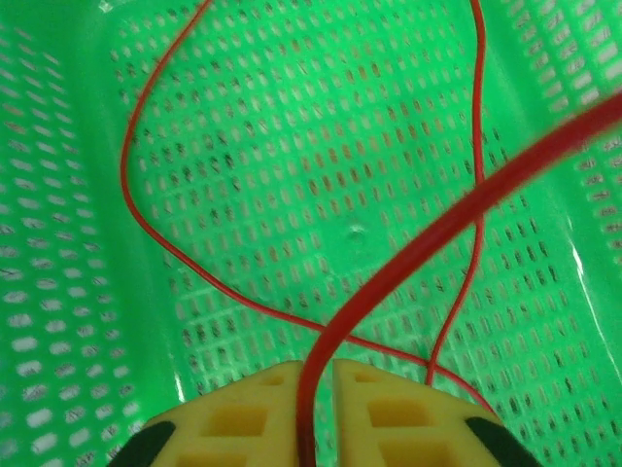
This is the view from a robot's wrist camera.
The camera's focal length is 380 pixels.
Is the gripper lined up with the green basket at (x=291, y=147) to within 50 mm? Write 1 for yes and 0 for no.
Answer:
1
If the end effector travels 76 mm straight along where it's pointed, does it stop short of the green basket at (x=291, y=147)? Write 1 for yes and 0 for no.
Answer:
1
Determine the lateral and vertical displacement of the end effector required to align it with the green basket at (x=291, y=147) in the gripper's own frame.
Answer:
11 mm left, 33 mm up
